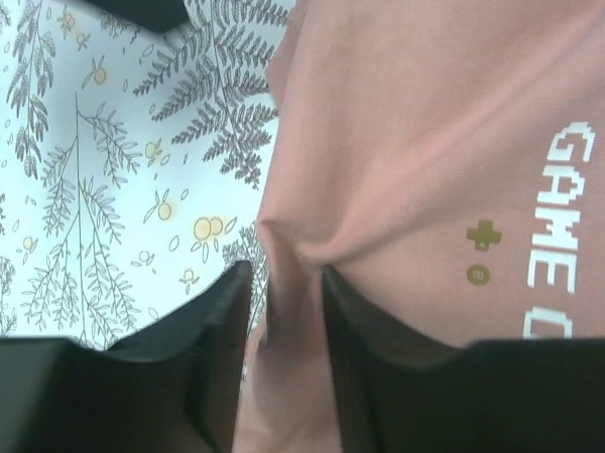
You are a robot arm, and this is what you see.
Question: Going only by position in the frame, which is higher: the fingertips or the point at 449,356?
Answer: The fingertips

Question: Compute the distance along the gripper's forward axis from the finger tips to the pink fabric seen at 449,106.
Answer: 0.037 m

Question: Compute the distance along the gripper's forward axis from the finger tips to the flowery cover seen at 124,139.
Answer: 0.089 m

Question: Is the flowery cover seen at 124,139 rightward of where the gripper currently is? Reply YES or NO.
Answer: NO

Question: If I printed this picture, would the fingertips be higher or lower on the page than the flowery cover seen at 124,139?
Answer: Lower

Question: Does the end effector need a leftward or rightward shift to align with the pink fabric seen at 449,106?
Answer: Right

